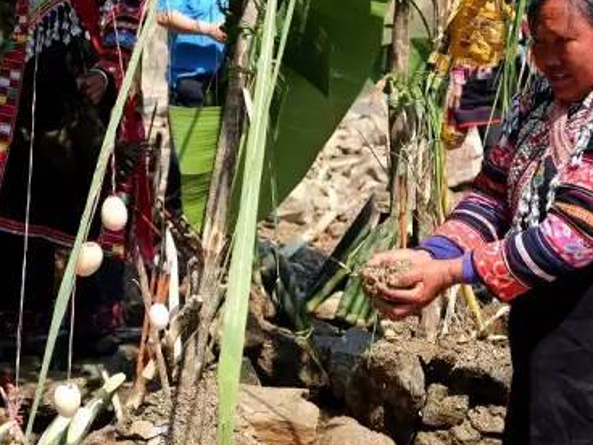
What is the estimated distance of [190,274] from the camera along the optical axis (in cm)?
313

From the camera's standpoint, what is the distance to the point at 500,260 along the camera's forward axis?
93.6 inches

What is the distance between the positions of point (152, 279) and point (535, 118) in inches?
54.7

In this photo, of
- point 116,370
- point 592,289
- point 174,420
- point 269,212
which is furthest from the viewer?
point 116,370

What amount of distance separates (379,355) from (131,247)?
3.06 ft

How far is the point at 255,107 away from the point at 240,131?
1388mm

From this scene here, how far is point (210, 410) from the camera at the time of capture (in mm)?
2976

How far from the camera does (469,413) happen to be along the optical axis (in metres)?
3.99

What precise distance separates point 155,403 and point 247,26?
107 centimetres

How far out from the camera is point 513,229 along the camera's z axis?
8.25 ft

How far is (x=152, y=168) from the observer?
159 inches

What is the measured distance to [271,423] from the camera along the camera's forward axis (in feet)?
12.8

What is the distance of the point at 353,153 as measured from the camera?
978 cm

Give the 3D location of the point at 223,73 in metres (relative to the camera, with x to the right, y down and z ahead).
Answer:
(-0.22, -0.45, 3.58)

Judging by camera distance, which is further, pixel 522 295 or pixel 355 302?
pixel 355 302

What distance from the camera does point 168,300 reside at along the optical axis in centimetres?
327

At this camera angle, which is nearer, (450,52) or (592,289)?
(592,289)

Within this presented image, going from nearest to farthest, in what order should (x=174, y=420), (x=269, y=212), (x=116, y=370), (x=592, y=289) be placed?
(x=592, y=289)
(x=174, y=420)
(x=269, y=212)
(x=116, y=370)

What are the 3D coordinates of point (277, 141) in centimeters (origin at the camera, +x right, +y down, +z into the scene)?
(-5, -22, 324)

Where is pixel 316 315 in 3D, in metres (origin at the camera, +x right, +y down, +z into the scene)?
(0.09, 0.40, 5.04)

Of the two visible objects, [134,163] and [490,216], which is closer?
[490,216]

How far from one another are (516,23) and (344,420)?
1.72m

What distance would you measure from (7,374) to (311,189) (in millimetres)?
4424
